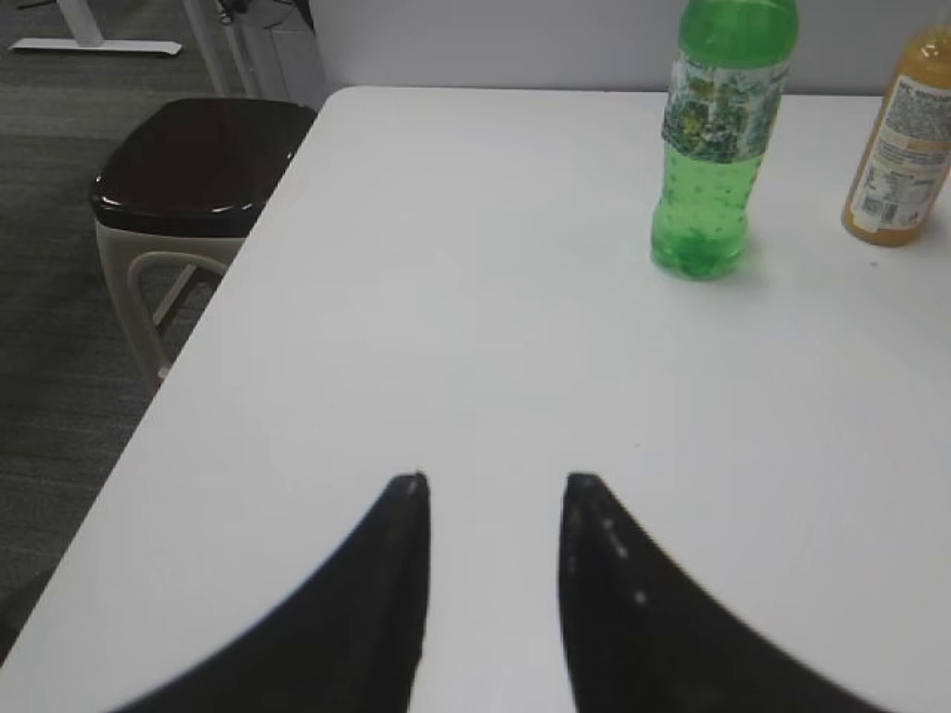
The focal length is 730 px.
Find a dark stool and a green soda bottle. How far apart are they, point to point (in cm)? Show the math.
Dark stool: at (193, 178), depth ≈ 86.5 cm
Green soda bottle: at (715, 141), depth ≈ 40.3 cm
Offset across the image ≈ 47.3 cm
Depth offset = 86.5 - 40.3 = 46.2 cm
Total distance = √(offset across the image² + depth offset²) = √(47.3² + 46.2²) = 66.1 cm
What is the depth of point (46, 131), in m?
1.974
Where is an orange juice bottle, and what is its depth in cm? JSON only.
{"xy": [904, 141], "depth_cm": 43.7}
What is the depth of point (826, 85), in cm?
61.2
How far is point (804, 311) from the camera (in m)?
0.453
